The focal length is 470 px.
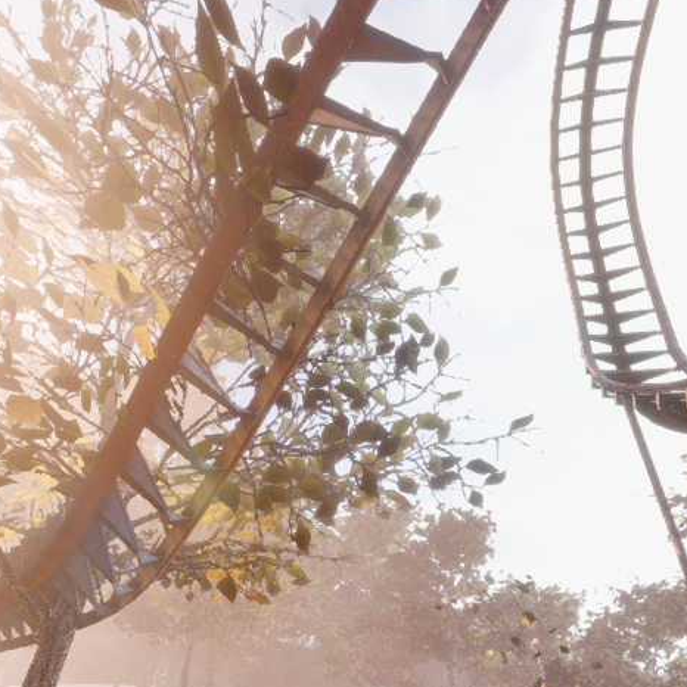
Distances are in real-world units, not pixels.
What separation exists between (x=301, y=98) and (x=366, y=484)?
6.02 m

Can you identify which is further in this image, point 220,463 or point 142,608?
point 142,608

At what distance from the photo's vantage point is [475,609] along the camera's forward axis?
17.2 m

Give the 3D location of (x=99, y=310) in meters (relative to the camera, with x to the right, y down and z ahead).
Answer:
(-3.20, -0.41, 6.10)

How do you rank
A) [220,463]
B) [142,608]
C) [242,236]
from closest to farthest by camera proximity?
[242,236] < [220,463] < [142,608]

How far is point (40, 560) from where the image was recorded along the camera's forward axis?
7.34 metres

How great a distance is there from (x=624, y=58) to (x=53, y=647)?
2062cm

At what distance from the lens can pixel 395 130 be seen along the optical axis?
5468mm

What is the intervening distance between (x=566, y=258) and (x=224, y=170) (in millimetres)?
13873

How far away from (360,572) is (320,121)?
261 ft

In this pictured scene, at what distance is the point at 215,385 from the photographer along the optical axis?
19.8 ft

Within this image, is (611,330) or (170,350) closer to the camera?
(170,350)

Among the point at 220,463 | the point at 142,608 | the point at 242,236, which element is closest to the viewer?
the point at 242,236

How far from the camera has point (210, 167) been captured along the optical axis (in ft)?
21.6

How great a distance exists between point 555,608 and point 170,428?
69.7 meters

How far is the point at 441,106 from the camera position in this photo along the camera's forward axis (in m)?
5.79

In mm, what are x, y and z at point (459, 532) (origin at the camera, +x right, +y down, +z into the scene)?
(13842, 23021, 55477)

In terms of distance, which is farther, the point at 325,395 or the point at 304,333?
the point at 325,395

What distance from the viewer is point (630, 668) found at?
50695mm

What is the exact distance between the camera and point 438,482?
12.3 meters

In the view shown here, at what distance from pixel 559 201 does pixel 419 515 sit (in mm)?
69425

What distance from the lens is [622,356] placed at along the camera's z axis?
14.1 meters

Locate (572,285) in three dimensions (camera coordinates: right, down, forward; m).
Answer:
(7.32, -1.77, 15.80)
